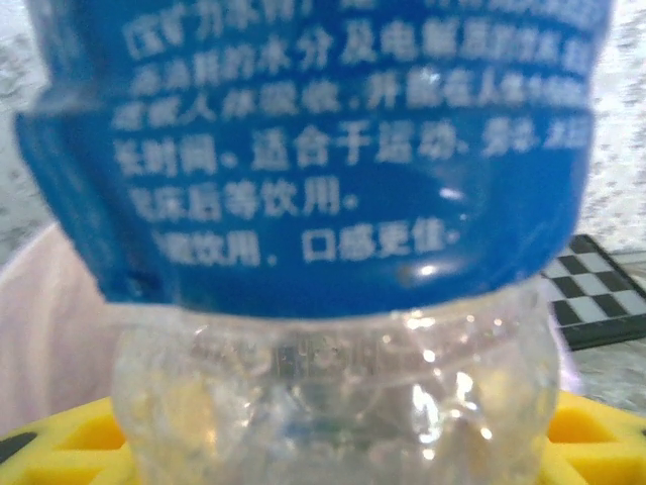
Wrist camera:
Tell me the distance between the camera and point x=28, y=340. -> 18.9 cm.
Which object has the greater depth, point x=10, y=346 or point x=621, y=380? -> Point x=621, y=380.
Give me the depth of point x=594, y=292. -> 57.1 cm.
How far back from the lens is point x=9, y=152? -> 38.9 cm.
distance point x=621, y=380 and point x=86, y=409 -> 63.7 cm.
quick q: point x=86, y=409 under 10 cm from the cam? -> Yes.
Need depth of point x=613, y=367 from the camera. -> 52.9 cm.
Roughly how far is point x=613, y=367 from point x=10, y=346 in the actual scene? -> 64.7 cm.
